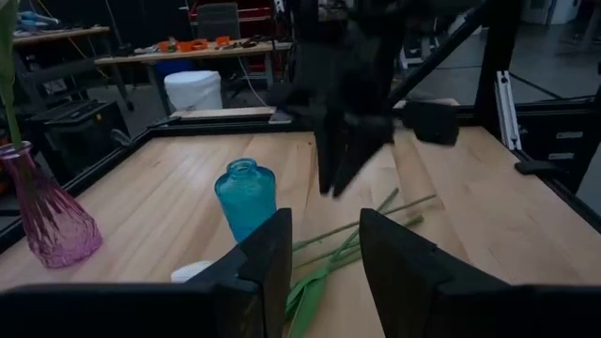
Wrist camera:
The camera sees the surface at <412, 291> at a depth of 7 centimetres.
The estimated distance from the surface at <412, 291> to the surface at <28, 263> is 49 centimetres.
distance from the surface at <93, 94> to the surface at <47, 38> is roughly 79 centimetres
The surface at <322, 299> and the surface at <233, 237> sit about 15 centimetres from each other.
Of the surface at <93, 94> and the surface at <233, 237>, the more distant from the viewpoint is the surface at <93, 94>.
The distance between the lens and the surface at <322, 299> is 30 centimetres.
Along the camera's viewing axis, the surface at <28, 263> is 37 centimetres out.
